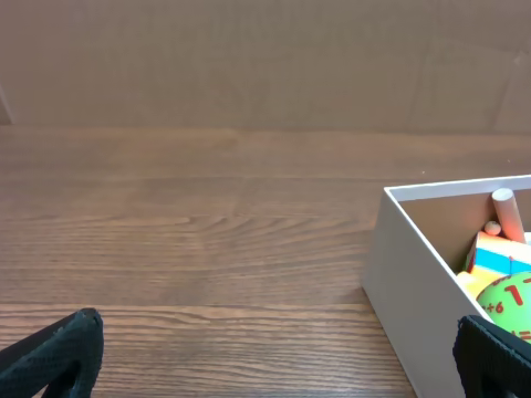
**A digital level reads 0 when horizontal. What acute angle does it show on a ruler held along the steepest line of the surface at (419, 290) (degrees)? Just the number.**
89

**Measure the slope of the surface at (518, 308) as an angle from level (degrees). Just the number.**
39

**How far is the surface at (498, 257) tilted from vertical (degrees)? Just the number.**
88

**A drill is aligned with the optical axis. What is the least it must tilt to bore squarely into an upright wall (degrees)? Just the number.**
34

